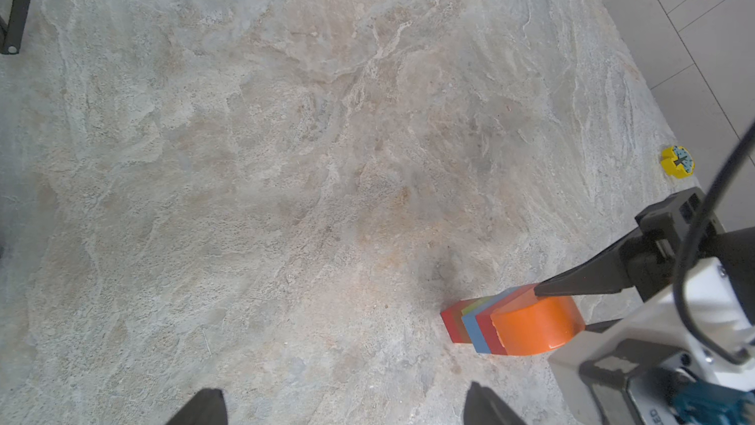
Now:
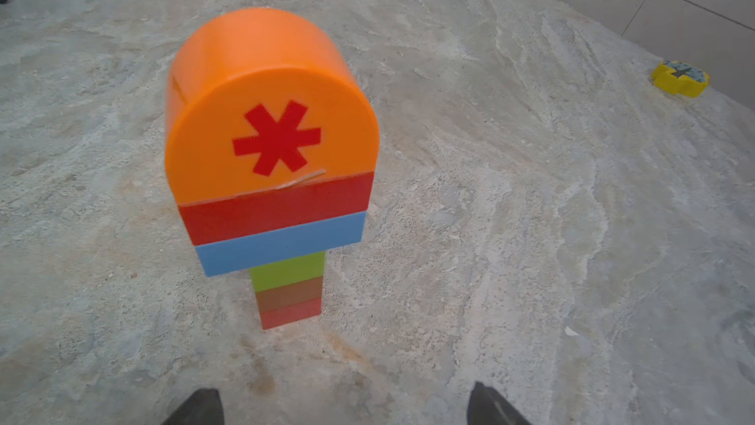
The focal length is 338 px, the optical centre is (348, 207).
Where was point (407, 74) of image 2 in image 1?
[514, 137]
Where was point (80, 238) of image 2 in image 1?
[351, 279]
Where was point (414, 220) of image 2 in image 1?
[516, 275]
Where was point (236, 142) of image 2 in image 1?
moved
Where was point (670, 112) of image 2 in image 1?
[660, 191]
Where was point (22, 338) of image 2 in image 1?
[346, 342]
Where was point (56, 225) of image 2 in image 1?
[334, 268]
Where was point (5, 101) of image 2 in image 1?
[251, 142]
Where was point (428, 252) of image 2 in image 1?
hidden
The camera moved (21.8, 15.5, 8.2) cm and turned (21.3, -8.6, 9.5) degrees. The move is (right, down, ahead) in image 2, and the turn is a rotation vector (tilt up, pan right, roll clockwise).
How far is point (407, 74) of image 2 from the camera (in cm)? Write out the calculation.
Same point in image 1: (514, 137)
Lens distortion: small, but non-square pixels can throw off triangulation
Estimated depth ≈ 32.8 cm
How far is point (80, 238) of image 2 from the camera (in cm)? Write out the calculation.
Same point in image 1: (351, 279)
Lens distortion: small
Corrected for the turn = (351, 279) rotated by (-21.3, 8.6, -9.5) degrees = (434, 425)
Parallax in x = 434 - 80 = 354 px
Pixels from centre = 434 - 348 = 86 px
Depth = (focal length × move right - pixels from centre × move ahead) / parallax = (338 × 21.8 - 86 × 8.2) / 354 = (7368.4 - 705.2) / 354 = 6663.2 / 354 = 18.8 cm
